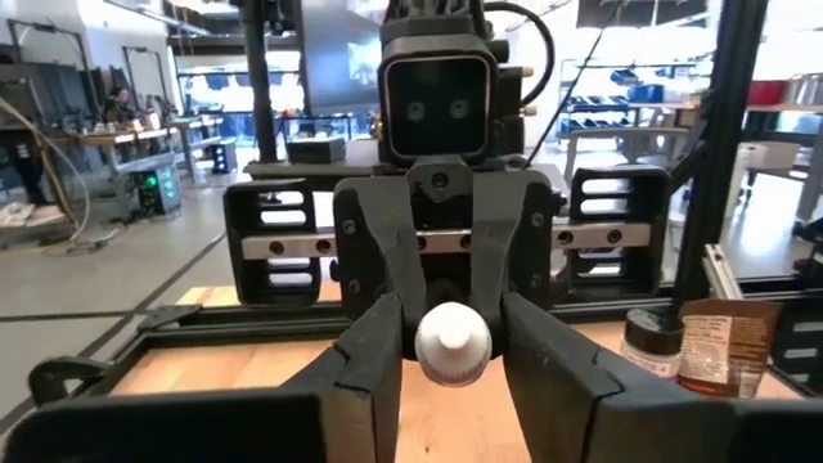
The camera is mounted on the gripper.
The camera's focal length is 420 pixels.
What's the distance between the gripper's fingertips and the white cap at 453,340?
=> 16 mm.
